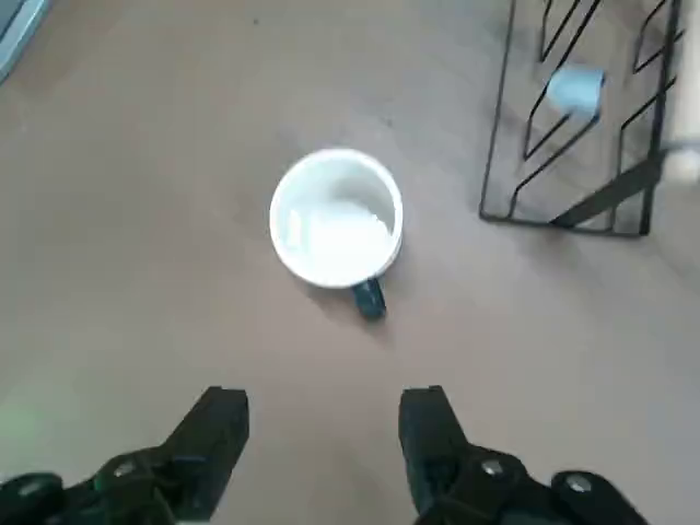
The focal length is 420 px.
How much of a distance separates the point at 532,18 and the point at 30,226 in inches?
20.73

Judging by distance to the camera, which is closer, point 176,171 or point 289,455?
point 289,455

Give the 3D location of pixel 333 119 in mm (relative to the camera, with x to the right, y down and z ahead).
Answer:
(-19, -136, 390)

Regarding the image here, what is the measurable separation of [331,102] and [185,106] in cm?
14.8

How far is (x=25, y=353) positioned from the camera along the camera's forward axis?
16.76 inches

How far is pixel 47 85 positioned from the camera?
44.2 centimetres

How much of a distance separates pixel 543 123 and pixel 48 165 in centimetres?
48.5

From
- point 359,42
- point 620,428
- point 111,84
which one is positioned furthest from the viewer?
point 111,84

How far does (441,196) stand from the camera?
0.37 metres

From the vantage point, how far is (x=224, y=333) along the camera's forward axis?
39.3 cm

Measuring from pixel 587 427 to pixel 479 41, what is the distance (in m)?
0.34

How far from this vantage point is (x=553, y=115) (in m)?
0.36

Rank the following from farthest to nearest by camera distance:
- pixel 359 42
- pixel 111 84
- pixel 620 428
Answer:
pixel 111 84 → pixel 359 42 → pixel 620 428

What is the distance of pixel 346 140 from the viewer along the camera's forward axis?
1.268ft

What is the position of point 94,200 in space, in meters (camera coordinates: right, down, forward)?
(-0.261, -0.067, 0.424)

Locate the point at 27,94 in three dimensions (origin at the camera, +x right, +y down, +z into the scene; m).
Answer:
(-0.345, -0.183, 0.445)

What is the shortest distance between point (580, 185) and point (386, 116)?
17.6 centimetres

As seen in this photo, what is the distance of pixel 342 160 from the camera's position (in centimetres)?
30.0

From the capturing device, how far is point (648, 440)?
1.086 feet

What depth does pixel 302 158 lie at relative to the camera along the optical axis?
15.44 inches

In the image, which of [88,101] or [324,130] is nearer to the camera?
[324,130]

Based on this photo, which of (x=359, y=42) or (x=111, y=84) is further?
(x=111, y=84)

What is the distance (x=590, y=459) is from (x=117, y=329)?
43.7cm
